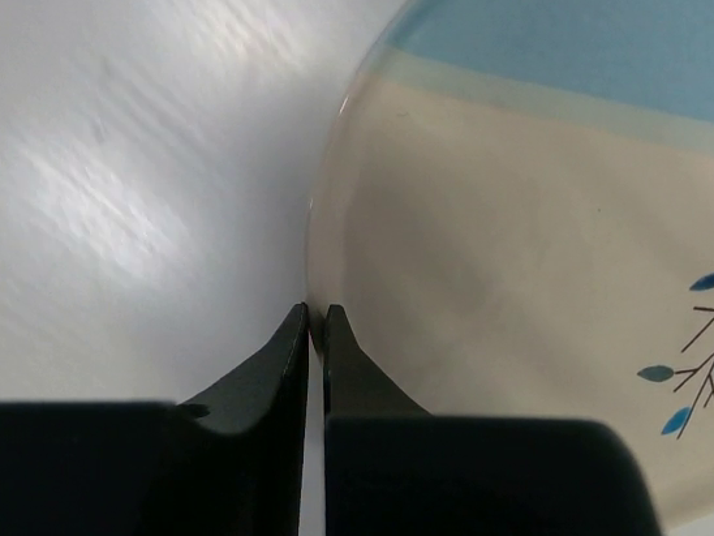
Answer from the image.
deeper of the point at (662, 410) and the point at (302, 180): The point at (662, 410).
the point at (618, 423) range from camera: 18.2 centimeters.
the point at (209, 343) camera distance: 15.7 centimeters.
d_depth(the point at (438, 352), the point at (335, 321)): 3.6 centimeters.
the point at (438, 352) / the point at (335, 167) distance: 6.7 centimeters.
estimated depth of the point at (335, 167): 14.3 centimeters.
